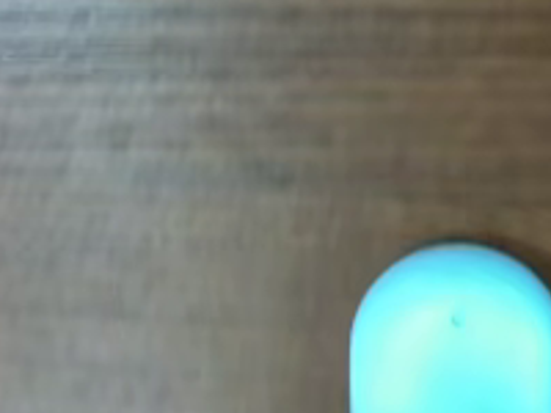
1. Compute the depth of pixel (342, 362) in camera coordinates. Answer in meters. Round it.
0.10 m
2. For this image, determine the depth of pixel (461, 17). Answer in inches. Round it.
4 in
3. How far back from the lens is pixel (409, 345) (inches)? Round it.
3 in
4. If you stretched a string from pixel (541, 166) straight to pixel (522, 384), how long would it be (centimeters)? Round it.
2 cm
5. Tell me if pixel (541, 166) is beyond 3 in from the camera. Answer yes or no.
Yes
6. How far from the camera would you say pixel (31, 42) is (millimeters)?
102 mm
